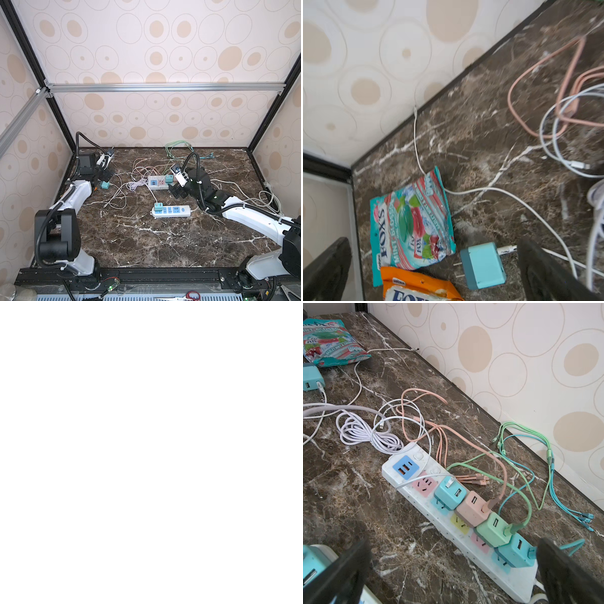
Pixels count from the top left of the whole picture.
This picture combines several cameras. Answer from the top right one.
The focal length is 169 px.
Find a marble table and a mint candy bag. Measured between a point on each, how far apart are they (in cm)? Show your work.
Marble table: at (496, 135), depth ≈ 27.9 cm
Mint candy bag: at (412, 221), depth ≈ 26.3 cm
Gap in the image plane ≈ 18.6 cm
Depth gap = 27.9 − 26.3 = 1.6 cm
Total distance = √(gap in the image plane² + depth gap²) = √(18.6² + 1.6²) = 18.7 cm
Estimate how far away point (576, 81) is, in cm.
23.9
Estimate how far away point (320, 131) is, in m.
0.373
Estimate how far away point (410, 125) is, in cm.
38.6
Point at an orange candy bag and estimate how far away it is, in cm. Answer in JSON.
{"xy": [417, 289], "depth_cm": 23.4}
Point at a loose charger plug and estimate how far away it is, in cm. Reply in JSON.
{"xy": [482, 264], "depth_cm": 20.2}
